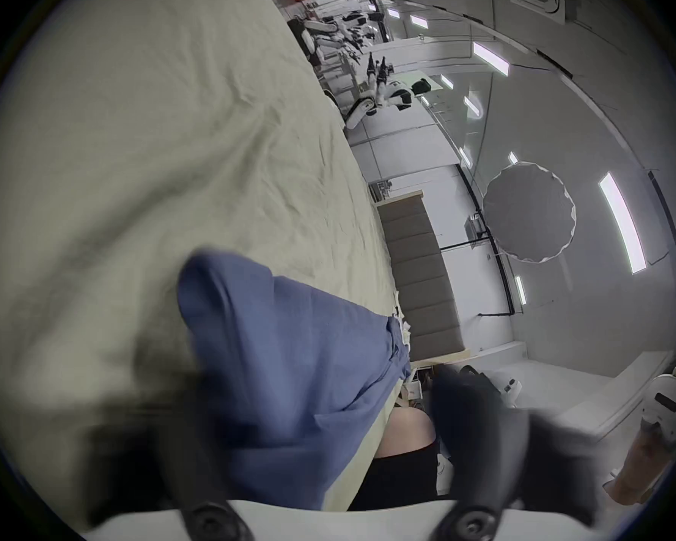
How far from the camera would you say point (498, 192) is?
4.573 feet

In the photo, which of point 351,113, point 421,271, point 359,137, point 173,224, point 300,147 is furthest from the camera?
point 359,137

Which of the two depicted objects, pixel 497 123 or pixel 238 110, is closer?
pixel 238 110

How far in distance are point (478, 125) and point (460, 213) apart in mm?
3913

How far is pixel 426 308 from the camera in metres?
1.238

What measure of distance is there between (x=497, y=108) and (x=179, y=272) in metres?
8.723

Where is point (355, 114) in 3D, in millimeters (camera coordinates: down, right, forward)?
(-1979, 215, 2251)

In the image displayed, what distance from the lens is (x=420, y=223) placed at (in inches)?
55.63

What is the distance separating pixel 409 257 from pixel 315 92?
3.670ft

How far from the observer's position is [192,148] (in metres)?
0.088

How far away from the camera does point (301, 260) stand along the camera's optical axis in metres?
0.191

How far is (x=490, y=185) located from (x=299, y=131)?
1.858 m

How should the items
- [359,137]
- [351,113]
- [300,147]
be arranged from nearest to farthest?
[300,147], [351,113], [359,137]

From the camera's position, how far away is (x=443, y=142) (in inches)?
109.25

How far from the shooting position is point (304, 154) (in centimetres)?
27.0

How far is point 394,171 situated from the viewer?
9.596 feet

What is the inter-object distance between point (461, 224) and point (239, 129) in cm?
799.4

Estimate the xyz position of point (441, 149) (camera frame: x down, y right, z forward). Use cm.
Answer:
(-188.3, 160.4, 274.6)

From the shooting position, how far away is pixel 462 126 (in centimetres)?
673.2

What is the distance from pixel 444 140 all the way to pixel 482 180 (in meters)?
5.906

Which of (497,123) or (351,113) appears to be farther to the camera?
(497,123)

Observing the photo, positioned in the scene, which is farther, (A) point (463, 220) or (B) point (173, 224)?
(A) point (463, 220)

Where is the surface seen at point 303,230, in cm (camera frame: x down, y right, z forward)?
(-4.0, -3.4, 21.1)
